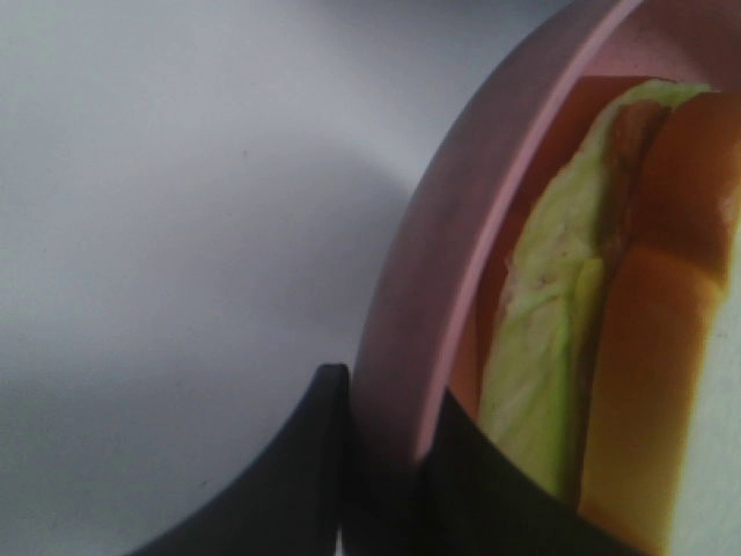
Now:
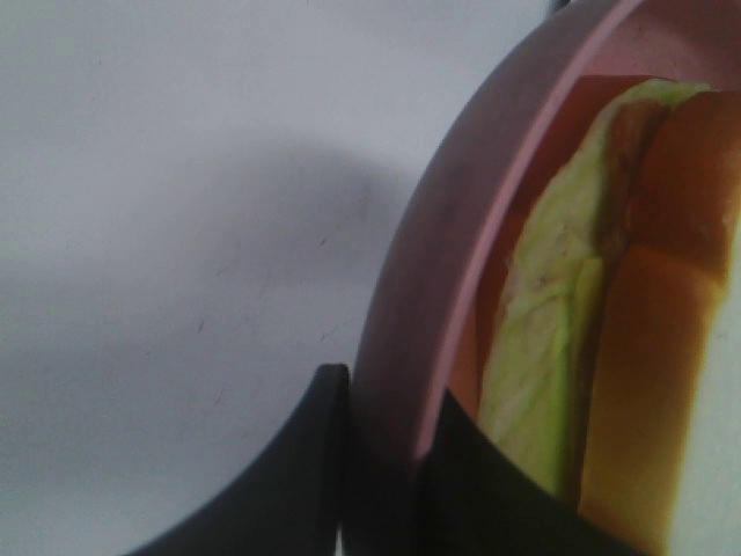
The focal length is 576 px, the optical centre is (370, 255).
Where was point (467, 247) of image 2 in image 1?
moved
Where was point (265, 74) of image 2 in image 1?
[172, 288]
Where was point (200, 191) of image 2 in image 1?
[54, 423]
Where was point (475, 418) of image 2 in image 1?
moved
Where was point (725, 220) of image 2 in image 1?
moved
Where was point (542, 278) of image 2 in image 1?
moved
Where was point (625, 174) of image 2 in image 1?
moved
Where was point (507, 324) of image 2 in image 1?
moved
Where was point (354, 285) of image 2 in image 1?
hidden
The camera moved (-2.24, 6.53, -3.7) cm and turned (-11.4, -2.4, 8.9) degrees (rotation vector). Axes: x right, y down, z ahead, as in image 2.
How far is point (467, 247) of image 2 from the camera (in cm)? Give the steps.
Same point in image 1: it moved, so can't triangulate
Estimated depth ≈ 8.2 cm
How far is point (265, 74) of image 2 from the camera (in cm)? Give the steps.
Same point in image 1: (172, 288)
Lens distortion: small
With the camera's turn undone = (172, 288) rotated by (11.4, 2.4, -8.9) degrees = (197, 202)
Disparity in y = 202 − 74 = 128 px
Pixels from centre = 202 − 255 = -53 px
Depth = (focal length × move down − pixels from centre × move ahead) ÷ disparity = (576 × 6.53 − (-53) × (-3.7)) ÷ 128 = (3761.28 − 196.1) ÷ 128 = 3565.18 ÷ 128 = 27.9 cm
